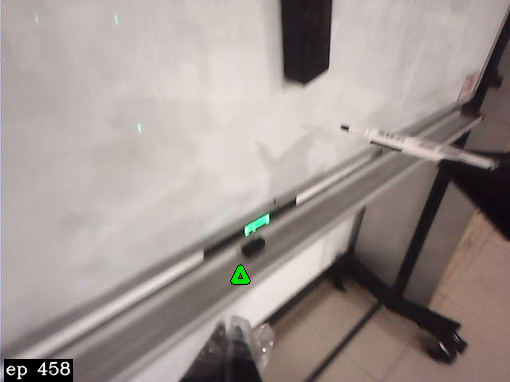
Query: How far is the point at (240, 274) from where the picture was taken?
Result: About 453 millimetres.
